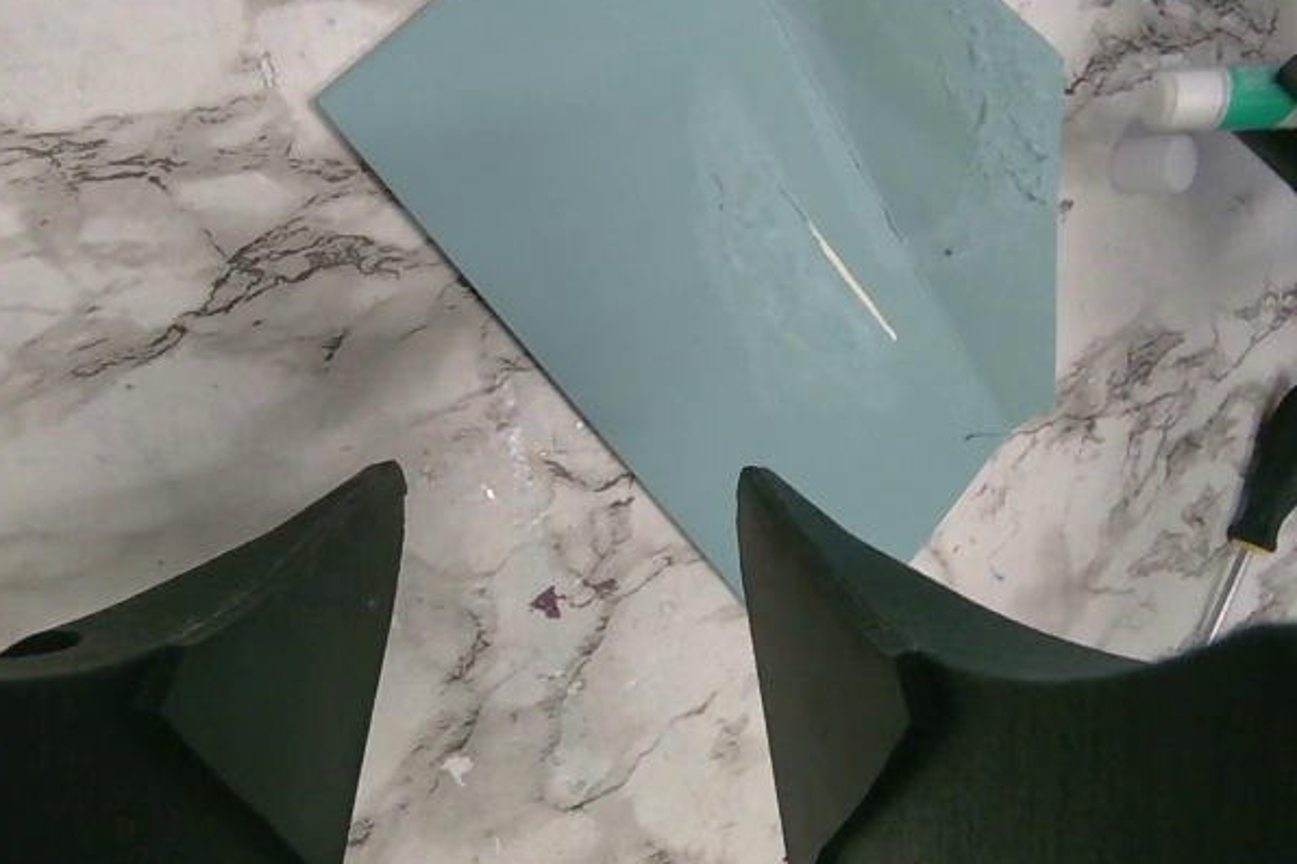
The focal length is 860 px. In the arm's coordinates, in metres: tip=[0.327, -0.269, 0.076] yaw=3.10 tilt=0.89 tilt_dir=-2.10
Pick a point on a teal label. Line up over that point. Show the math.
Teal label: pixel (1261, 105)
Going straight down, the gripper lands at: (454, 432)
Offset right in the picture: about 0.235 m
Offset up in the picture: about 0.088 m
Picture right, in the arm's axes = (cos(yaw), sin(yaw)) = (cos(3.10), sin(3.10)) = (-0.999, 0.042)
Picture up, in the arm's axes = (-sin(yaw), cos(yaw)) = (-0.042, -0.999)
Move = offset right * picture right + offset up * picture up = 0.235 * (-0.999, 0.042) + 0.088 * (-0.042, -0.999) = (-0.238, -0.078) m
New position = tip + move = (0.327, -0.269) + (-0.238, -0.078) = (0.089, -0.347) m
Length of the move = sqrt((-0.238)^2 + (-0.078)^2) = 0.250 m
Lined up before the move (within 0.02 m)? 0.250 >= 0.02, so no
